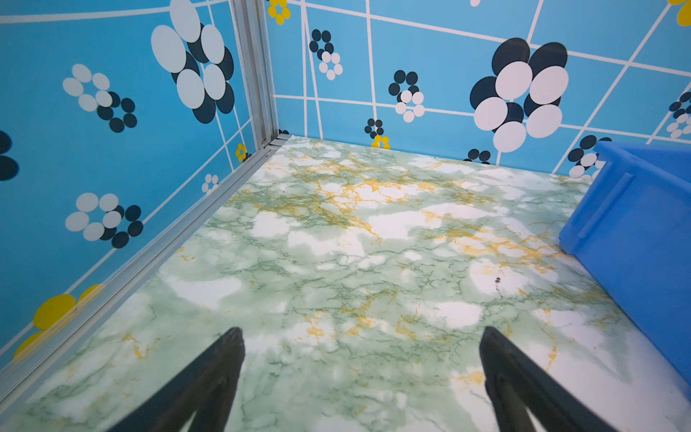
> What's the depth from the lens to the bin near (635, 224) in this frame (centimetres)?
21.0
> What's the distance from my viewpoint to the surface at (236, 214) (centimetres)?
28.5
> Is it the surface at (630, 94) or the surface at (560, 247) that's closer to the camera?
surface at (560, 247)
